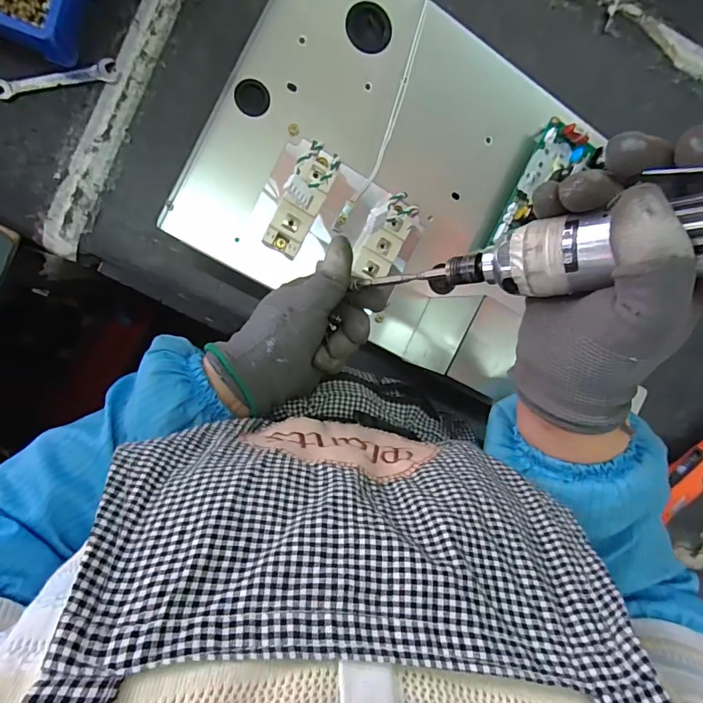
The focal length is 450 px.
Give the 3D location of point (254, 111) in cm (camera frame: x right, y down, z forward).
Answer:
(-8.5, -21.3, 40.8)

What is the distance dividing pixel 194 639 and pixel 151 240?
42.6cm

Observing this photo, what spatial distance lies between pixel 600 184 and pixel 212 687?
0.867 feet

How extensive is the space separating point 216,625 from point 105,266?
0.440 metres

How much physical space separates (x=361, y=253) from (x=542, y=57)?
1.145ft

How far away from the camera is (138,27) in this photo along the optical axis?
48.3 cm

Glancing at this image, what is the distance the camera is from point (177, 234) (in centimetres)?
39.4

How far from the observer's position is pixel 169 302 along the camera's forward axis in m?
0.498

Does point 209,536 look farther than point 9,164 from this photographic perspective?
No

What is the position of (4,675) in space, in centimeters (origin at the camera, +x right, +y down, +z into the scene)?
(-11.2, 10.5, 14.4)

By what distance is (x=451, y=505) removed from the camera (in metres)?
0.214

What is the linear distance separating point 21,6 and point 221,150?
24.8cm

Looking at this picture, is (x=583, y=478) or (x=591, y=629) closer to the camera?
(x=591, y=629)

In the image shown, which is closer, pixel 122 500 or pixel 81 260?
pixel 122 500

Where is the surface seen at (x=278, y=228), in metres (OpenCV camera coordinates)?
(-0.062, -0.105, 0.392)

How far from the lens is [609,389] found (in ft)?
0.761

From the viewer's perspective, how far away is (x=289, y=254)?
404 millimetres

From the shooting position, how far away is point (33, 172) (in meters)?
0.474

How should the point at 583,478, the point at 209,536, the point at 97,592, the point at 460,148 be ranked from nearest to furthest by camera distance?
the point at 97,592
the point at 209,536
the point at 583,478
the point at 460,148

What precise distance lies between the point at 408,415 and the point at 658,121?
1.626 feet

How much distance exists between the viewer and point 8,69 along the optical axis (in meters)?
0.470

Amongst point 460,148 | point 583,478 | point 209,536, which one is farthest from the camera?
point 460,148

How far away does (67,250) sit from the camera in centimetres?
48.4
